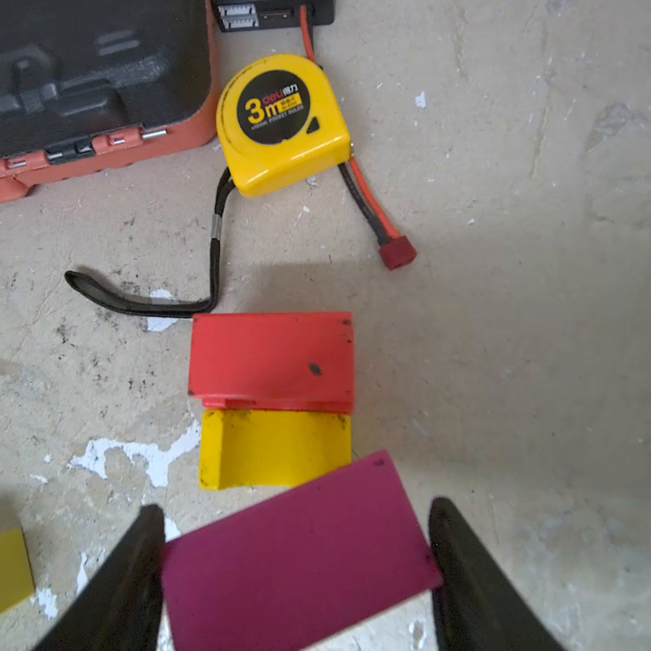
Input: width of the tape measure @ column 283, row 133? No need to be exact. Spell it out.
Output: Six centimetres
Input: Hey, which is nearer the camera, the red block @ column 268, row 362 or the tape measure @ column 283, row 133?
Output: The red block
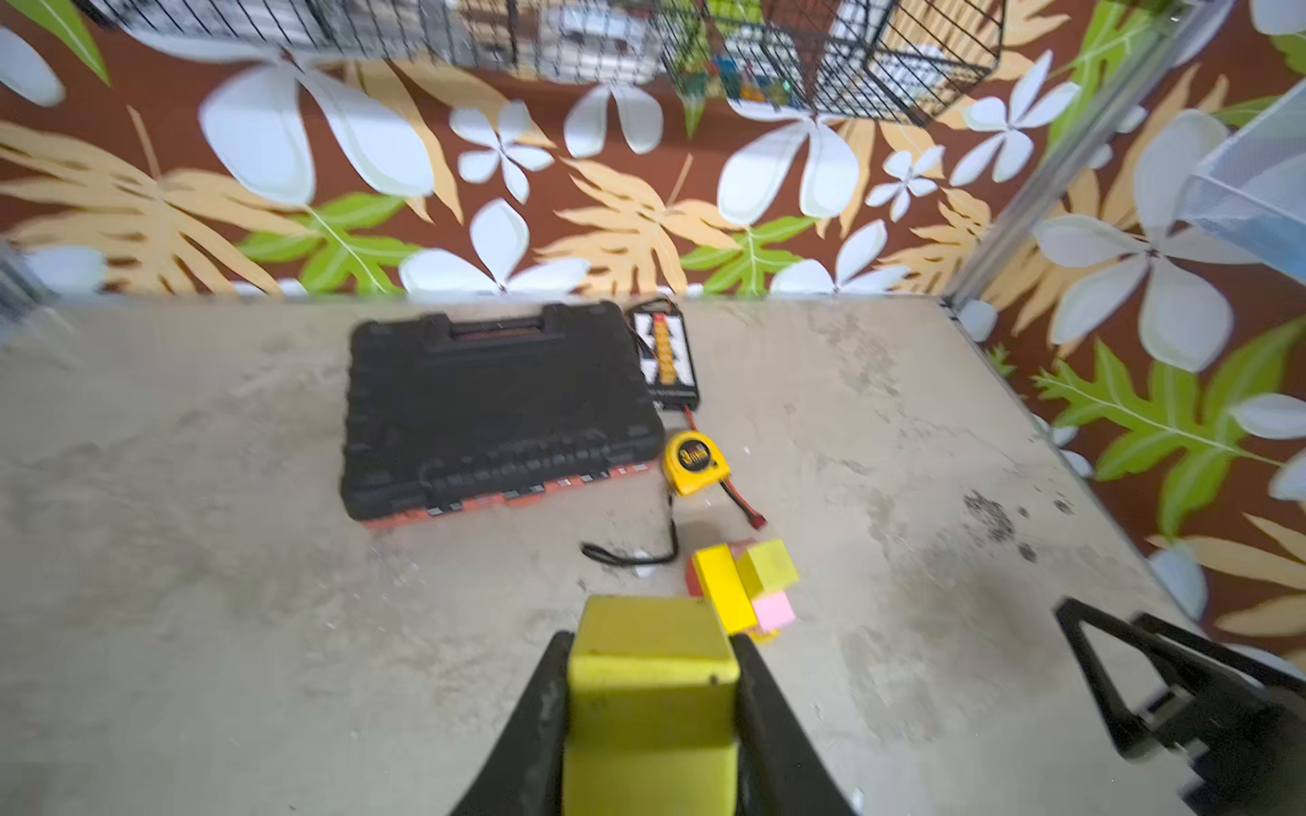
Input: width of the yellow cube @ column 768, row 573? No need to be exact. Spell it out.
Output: Four centimetres
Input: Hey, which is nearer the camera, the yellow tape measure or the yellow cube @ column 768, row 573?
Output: The yellow cube
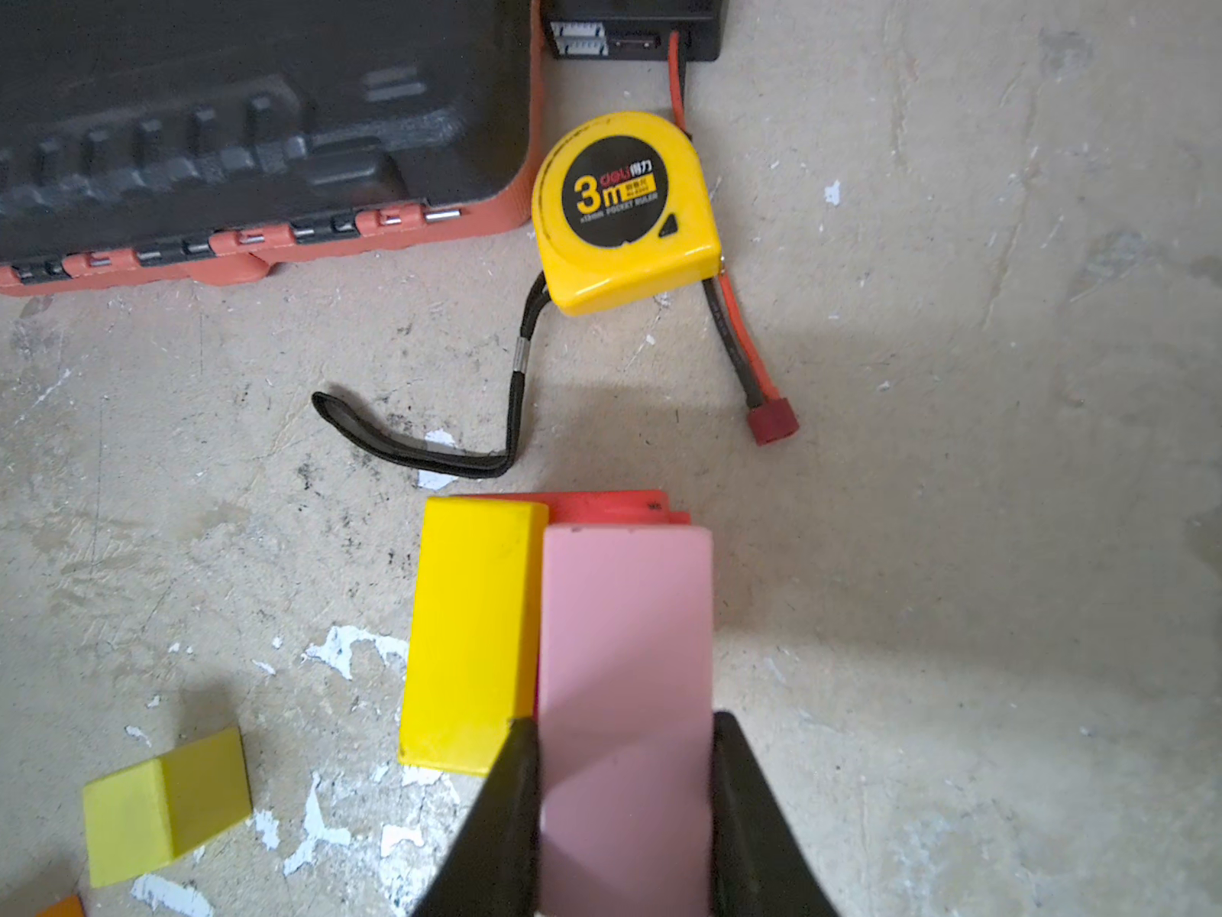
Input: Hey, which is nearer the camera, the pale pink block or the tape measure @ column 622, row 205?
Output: The pale pink block
